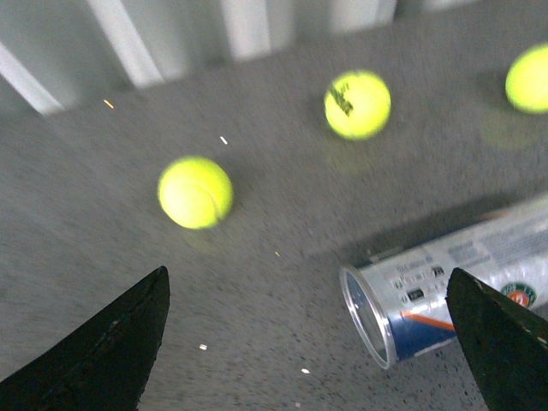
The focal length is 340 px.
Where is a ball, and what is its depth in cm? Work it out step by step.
Location: (194, 187)
Opposite edges: (157, 193), (232, 193)
Size in the image = 232 - 157 = 75 px
Physical size: about 6.9 cm
Distance = focal length * physical size / size in the image = 340 * 6.9 / 75 = 31.3 cm
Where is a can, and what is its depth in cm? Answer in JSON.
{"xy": [395, 295], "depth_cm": 22.4}
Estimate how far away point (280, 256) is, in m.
0.33
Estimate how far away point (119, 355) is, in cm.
7.5
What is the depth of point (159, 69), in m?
0.45
